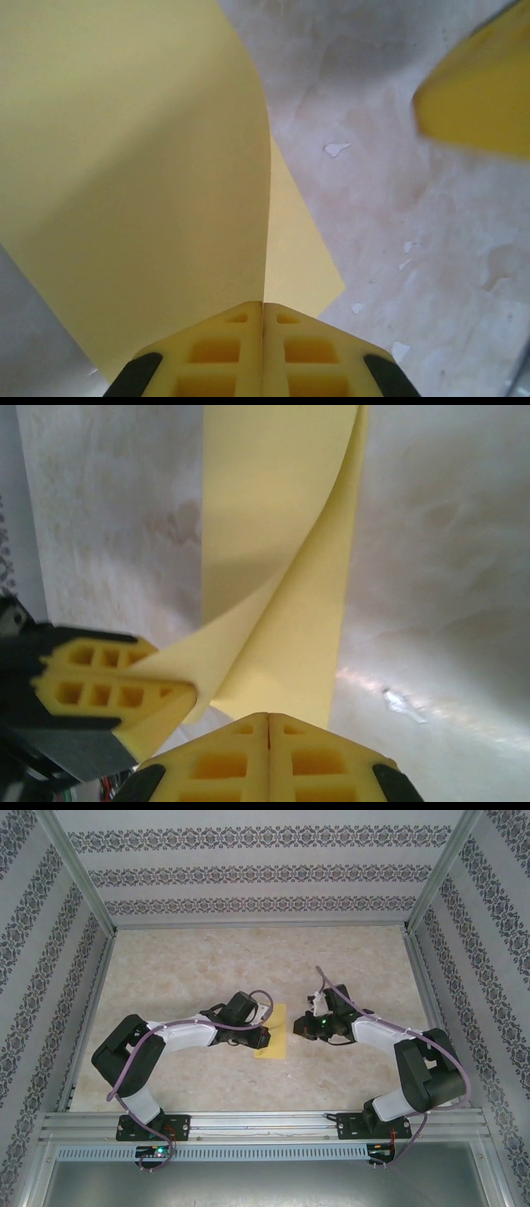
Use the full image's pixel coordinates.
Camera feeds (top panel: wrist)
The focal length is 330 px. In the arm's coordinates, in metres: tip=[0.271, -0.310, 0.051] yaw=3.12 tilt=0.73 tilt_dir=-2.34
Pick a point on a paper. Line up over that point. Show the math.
Paper: pixel (133, 165)
Going straight down, the gripper lands at: (213, 294)
Error right in the image ≈ -0.030 m
Error up in the image ≈ 0.046 m
Image right, in the arm's axes = (cos(yaw), sin(yaw)) = (cos(3.12), sin(3.12)) = (-1.000, 0.022)
Image up, in the arm's axes = (-sin(yaw), cos(yaw)) = (-0.022, -1.000)
Move = error right × image right + error up × image up = -0.030 × (-1.000, 0.022) + 0.046 × (-0.022, -1.000) = (0.029, -0.047) m
New position = tip + move = (0.271, -0.310) + (0.029, -0.047) = (0.300, -0.357) m
Distance to move = √(0.029² + (-0.047)²) = 0.055 m
Lined up to begin with (within 0.02 m)? 0.055 ≥ 0.02, so no
